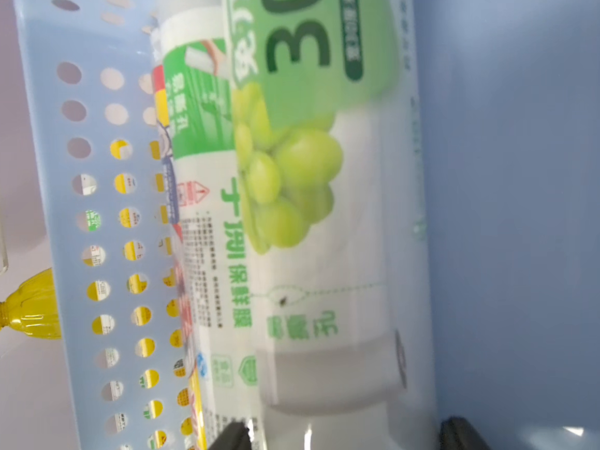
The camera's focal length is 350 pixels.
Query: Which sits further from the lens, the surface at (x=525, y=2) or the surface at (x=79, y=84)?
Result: Looks like the surface at (x=79, y=84).
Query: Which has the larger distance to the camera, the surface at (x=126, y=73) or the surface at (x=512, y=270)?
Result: The surface at (x=126, y=73), it's more distant.
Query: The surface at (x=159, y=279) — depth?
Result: I'd say 179 mm.
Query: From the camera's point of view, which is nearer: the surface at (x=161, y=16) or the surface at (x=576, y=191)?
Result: Closer: the surface at (x=576, y=191)
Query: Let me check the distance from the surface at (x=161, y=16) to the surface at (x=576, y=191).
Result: I'd say 128 mm.
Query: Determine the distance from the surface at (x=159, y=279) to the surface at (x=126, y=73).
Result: Straight line: 89 mm.
